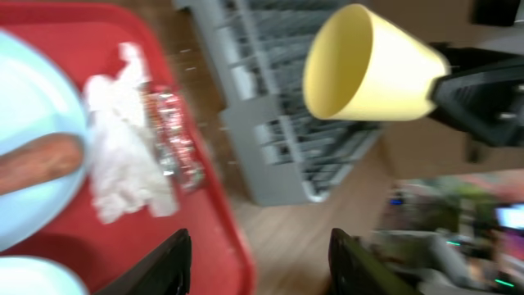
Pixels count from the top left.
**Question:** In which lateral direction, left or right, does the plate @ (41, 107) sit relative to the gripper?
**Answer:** The answer is left.

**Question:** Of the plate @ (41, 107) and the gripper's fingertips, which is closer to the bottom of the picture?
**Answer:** The gripper's fingertips are closer to the bottom edge than the plate @ (41, 107).

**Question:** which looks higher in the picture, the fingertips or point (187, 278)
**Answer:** In the picture, the fingertips appear higher than point (187, 278).

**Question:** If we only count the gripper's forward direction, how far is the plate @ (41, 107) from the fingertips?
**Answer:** Around 0.155 m forward.

